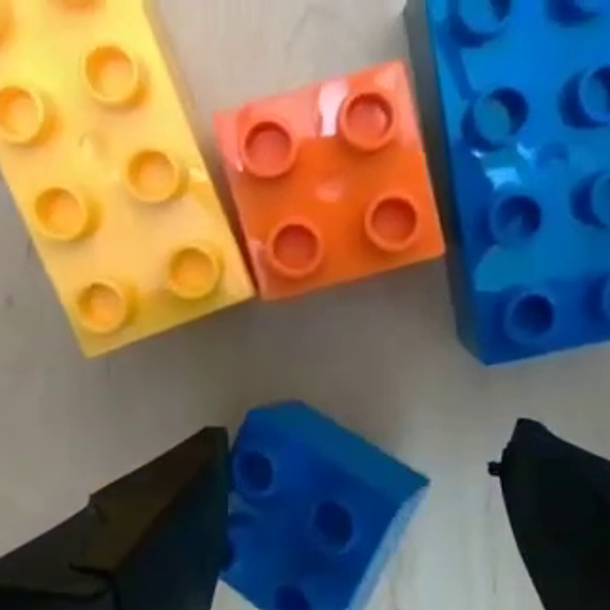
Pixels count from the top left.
**With pixel x increasing to the right, is the long blue brick at (544,171)'s x-coordinate minus the image centre's x negative or positive?**
Positive

**Would the left-right distance between the long yellow brick at (84,171) and the small blue brick at (314,517) start shrinking if the long yellow brick at (84,171) rolled toward the left of the picture?**
No

**If you pan a magnifier downward starting at the photo's top edge, which of the small blue brick at (314,517) or the long blue brick at (544,171) does it pass over first?**
The long blue brick

**After img = np.fliplr(img), which side of the long yellow brick at (84,171) is the small blue brick at (314,517) on, right or left?**
Left

**Asked which side of the long blue brick at (544,171) the small orange brick at (333,175) is on, which answer would be the truth, right or left?**
Left

